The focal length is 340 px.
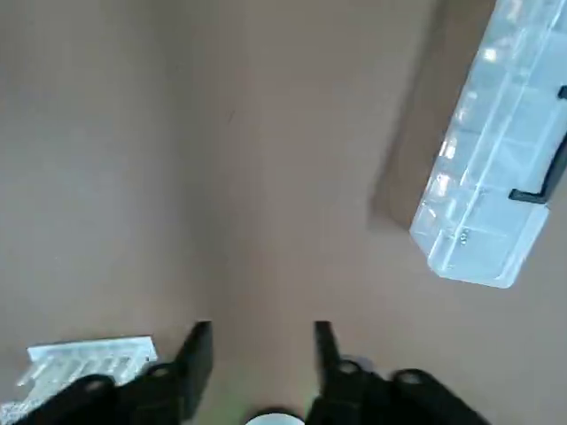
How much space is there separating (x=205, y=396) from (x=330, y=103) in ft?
1.89

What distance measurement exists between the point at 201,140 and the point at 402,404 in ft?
1.48

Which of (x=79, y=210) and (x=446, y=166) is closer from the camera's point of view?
(x=446, y=166)

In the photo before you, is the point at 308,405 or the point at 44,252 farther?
the point at 308,405

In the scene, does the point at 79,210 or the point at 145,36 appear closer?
the point at 145,36

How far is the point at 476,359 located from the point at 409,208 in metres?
0.34

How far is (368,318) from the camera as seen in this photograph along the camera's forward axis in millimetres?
596

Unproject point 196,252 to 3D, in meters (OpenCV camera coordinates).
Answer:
(-0.141, 0.062, 0.548)

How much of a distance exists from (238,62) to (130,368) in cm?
52.8

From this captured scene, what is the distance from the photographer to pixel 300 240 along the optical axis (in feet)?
1.78

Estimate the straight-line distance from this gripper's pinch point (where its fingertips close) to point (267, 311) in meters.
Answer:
0.45

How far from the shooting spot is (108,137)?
48.5 cm

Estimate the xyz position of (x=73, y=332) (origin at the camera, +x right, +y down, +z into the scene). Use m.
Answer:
(-0.372, 0.209, 0.598)

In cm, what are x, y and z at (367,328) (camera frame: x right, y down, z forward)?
(14.5, 20.1, 60.2)

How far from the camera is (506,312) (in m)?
0.59

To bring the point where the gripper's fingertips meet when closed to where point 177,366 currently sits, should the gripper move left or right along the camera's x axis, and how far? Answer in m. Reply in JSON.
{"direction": "left", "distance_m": 0.027}

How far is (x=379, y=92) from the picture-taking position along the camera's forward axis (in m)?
0.47

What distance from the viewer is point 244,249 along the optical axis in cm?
54.7

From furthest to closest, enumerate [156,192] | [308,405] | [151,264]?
[308,405] → [151,264] → [156,192]

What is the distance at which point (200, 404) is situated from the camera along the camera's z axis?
25.98 inches

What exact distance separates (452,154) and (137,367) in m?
0.61

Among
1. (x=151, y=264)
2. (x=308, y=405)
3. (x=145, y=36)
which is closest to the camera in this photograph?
(x=145, y=36)

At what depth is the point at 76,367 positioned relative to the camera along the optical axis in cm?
58.5

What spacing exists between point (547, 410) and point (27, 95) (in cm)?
105.0

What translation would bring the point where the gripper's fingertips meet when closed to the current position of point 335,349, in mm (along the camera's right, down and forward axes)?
(26, -8, -37)

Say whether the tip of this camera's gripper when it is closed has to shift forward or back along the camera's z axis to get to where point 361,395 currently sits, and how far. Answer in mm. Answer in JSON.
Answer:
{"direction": "back", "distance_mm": 60}

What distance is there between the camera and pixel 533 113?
0.38m
